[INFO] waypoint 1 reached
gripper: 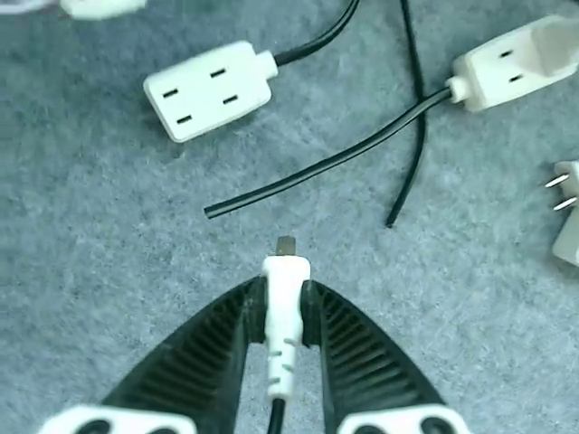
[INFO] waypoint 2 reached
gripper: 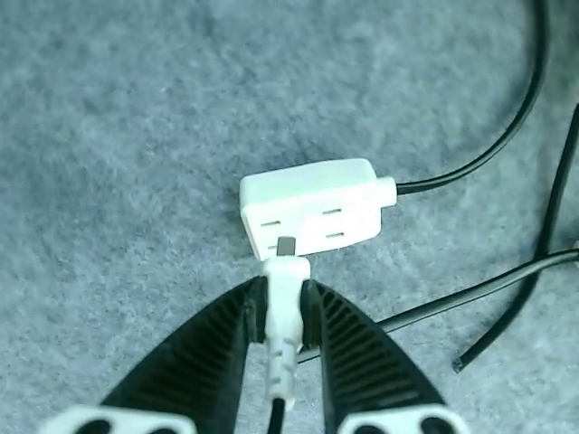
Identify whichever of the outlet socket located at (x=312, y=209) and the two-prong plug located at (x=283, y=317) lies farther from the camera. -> The outlet socket.
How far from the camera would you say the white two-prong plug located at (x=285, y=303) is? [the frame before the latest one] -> Roughly 12.1cm.
